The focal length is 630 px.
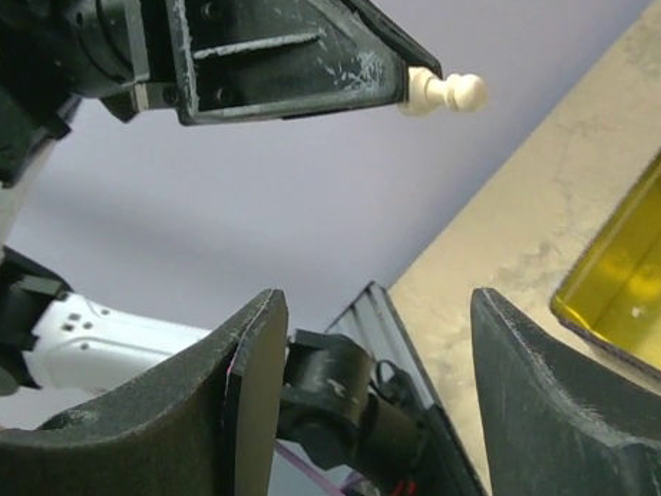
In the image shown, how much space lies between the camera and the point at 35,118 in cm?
31.2

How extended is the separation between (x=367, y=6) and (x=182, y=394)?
170 millimetres

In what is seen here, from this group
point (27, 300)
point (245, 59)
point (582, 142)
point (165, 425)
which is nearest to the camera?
point (165, 425)

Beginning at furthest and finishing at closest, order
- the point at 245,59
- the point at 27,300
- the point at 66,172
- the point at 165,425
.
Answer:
1. the point at 66,172
2. the point at 27,300
3. the point at 245,59
4. the point at 165,425

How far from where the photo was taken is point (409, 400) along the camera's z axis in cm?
58.9

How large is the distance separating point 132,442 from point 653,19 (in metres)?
0.755

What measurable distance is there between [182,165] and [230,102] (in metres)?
0.504

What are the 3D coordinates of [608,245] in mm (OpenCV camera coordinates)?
(207, -2, 446)

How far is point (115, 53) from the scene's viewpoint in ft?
0.882

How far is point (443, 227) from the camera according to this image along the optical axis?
31.03 inches

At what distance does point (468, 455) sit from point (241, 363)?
44.5 centimetres

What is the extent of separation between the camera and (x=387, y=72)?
188 millimetres

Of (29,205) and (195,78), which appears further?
(29,205)

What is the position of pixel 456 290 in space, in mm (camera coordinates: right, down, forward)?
(135, 45, 656)

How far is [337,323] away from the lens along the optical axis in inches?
32.18

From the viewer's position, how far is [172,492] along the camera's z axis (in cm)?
7.2

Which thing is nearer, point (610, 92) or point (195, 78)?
point (195, 78)

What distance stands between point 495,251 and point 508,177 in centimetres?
11.3

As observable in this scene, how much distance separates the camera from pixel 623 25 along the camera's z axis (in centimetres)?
71.8

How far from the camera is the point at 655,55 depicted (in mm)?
611

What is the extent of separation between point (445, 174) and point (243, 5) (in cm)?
57.0

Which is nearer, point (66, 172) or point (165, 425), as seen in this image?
point (165, 425)

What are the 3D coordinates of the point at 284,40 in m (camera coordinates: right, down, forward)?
(-0.015, -0.068, 0.206)
